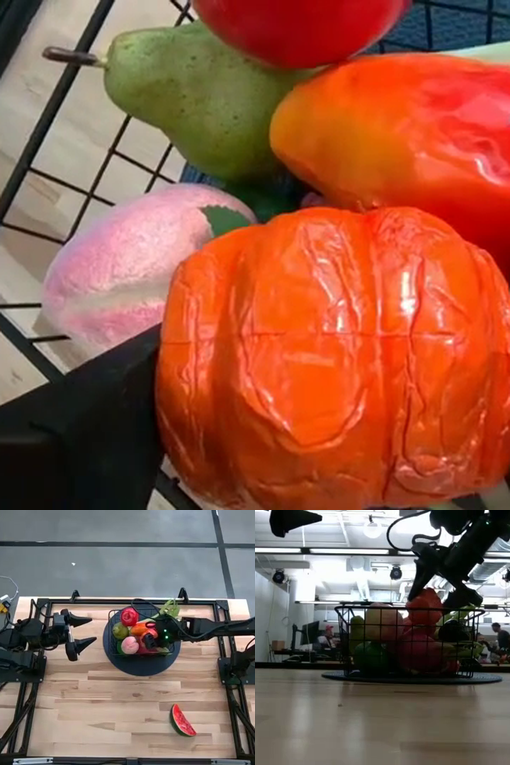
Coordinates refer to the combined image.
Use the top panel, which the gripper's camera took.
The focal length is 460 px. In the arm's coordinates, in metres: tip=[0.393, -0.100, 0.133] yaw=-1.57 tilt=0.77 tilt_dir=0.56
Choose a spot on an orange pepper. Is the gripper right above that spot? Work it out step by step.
Orange pepper: pixel (343, 353)
Spot straight below the gripper: (346, 332)
Gap right in the image ≈ 0.014 m
Gap up in the image ≈ -0.007 m
Image right, in the arm's axes = (cos(yaw), sin(yaw)) = (cos(-1.57), sin(-1.57)) = (0.001, -1.000)
Image up, in the arm's axes = (-sin(yaw), cos(yaw)) = (1.000, 0.001)
Move = gap right × image right + gap up × image up = 0.014 × (0.001, -1.000) + (-0.007) × (1.000, 0.001) = (-0.007, -0.014) m
New position = tip + move = (0.393, -0.100) + (-0.007, -0.014) = (0.386, -0.114) m
Distance to move = √((-0.007)² + (-0.014)²) = 0.016 m
Lined up (within 0.02 m)? 0.016 < 0.02, so yes
